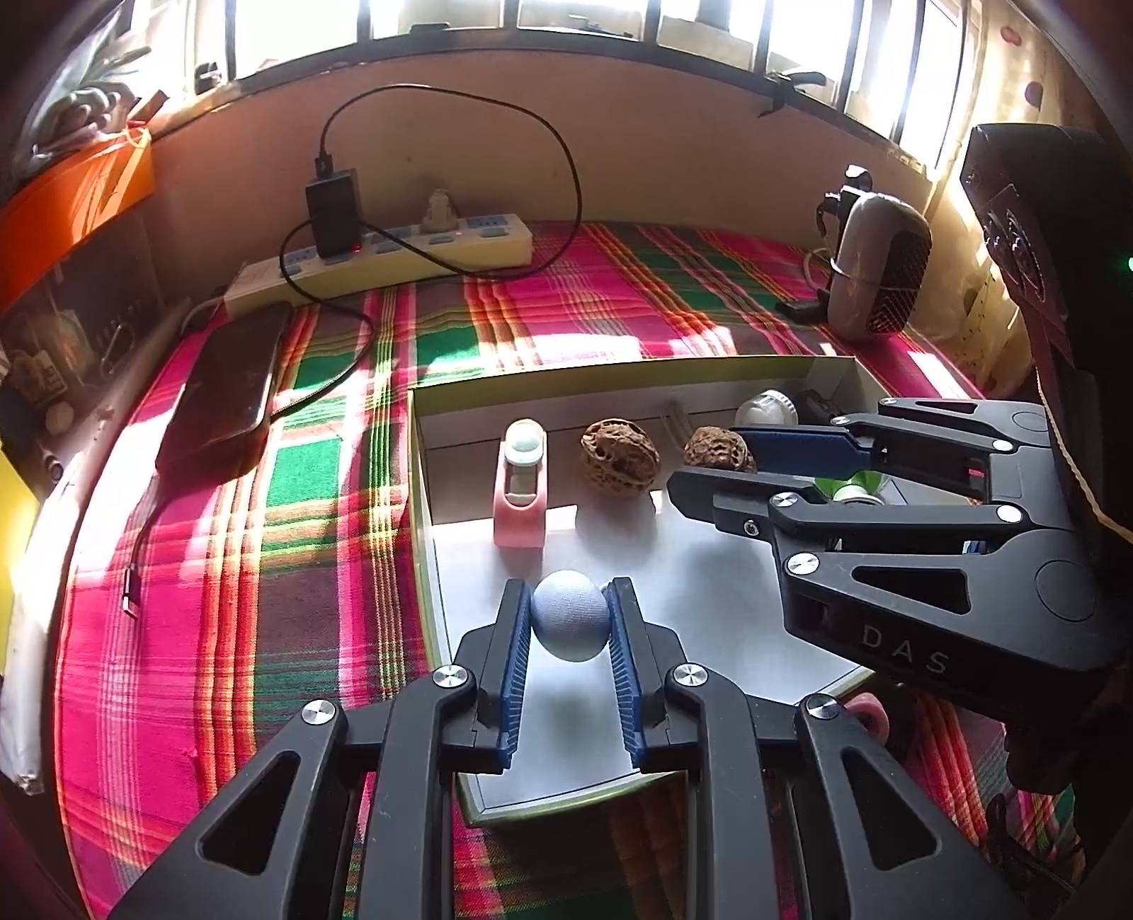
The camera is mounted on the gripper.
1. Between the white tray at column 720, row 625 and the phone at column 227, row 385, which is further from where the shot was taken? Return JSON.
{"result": "phone"}
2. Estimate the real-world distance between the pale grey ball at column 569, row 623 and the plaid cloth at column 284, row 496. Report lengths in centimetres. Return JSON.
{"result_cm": 14.1}
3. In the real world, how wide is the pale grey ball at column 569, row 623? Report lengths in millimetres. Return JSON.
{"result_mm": 25}
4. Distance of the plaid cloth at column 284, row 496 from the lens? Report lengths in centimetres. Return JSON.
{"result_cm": 16.4}
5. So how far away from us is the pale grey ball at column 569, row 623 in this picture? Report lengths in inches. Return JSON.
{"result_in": 4.3}
